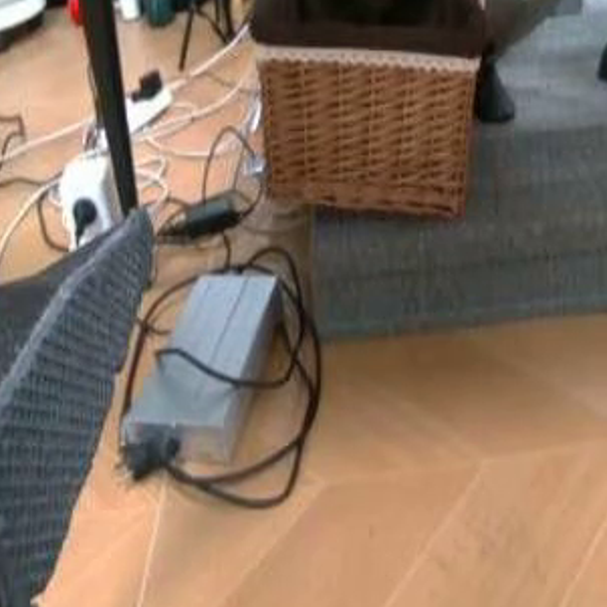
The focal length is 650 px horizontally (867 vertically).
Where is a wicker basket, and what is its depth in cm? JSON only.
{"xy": [366, 128], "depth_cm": 92.5}
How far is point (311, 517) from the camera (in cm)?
76.4
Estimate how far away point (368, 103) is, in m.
0.91
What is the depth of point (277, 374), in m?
0.94
